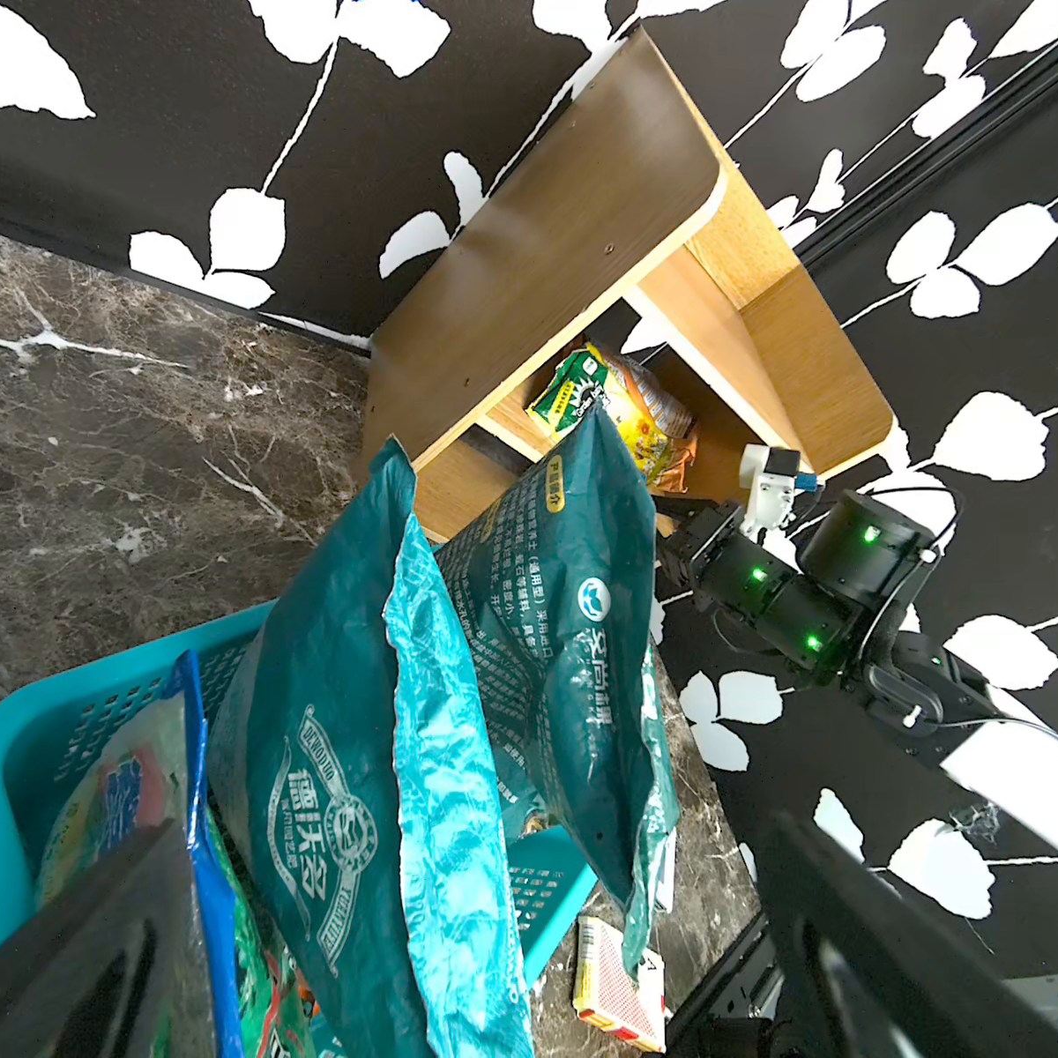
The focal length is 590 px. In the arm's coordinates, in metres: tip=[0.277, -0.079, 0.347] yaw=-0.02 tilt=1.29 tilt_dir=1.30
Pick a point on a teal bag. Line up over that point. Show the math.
Teal bag: at (547, 570)
Spot straight below the gripper: (18, 999)
Gap right in the image ≈ 0.061 m
Gap up in the image ≈ 0.100 m
Image right, in the arm's axes = (cos(yaw), sin(yaw)) = (cos(-0.02), sin(-0.02)) = (1.000, -0.020)
Image up, in the arm's axes = (-sin(yaw), cos(yaw)) = (0.020, 1.000)
Move = gap right * image right + gap up * image up = 0.061 * (1.000, -0.020) + 0.100 * (0.020, 1.000) = (0.063, 0.099) m
Goal = tip + move = (0.277, -0.079) + (0.063, 0.099) = (0.340, 0.020) m
Length of the move = sqrt(0.063^2 + 0.099^2) = 0.117 m
Lined up before moving (within 0.02 m)? 0.117 >= 0.02, so no
